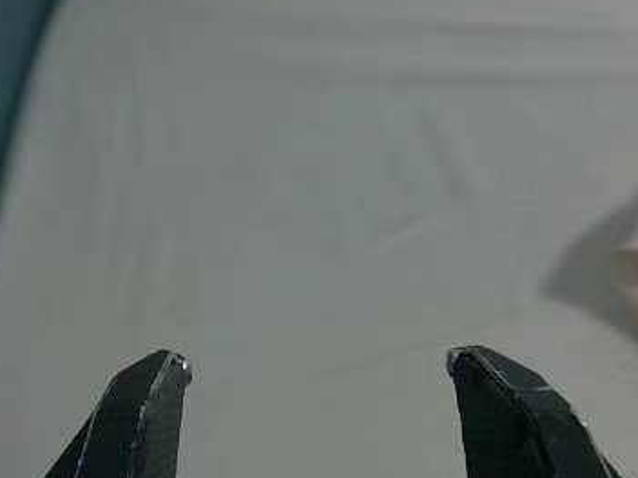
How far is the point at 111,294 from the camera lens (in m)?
0.558

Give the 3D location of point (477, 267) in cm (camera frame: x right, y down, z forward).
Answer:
(11.3, 2.1, 54.5)

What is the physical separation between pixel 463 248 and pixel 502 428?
1.557ft

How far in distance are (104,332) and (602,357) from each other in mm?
344

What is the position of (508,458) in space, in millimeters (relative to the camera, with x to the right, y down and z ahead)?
(22, 26, 88)

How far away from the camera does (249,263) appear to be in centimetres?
57.1

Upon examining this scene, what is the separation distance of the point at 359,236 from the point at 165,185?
181 mm

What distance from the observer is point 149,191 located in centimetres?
63.5

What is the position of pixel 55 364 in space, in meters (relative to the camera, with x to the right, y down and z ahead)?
(-0.191, 0.091, 0.515)

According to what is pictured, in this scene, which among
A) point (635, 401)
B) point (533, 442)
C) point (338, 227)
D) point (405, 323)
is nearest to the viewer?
point (533, 442)

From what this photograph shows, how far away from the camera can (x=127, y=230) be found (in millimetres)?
603

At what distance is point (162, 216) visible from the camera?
0.613 metres

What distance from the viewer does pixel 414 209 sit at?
592 millimetres

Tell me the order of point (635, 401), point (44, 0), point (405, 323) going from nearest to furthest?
point (635, 401), point (405, 323), point (44, 0)

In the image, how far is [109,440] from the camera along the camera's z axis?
0.079 m

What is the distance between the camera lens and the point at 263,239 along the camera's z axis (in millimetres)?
586

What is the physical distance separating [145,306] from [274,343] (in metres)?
0.106

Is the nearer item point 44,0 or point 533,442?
point 533,442

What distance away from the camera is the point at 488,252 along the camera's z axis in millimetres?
553

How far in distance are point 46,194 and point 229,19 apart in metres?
0.305

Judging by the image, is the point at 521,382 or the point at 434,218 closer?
the point at 521,382

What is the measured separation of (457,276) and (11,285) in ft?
1.125

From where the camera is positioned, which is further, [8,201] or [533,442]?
[8,201]
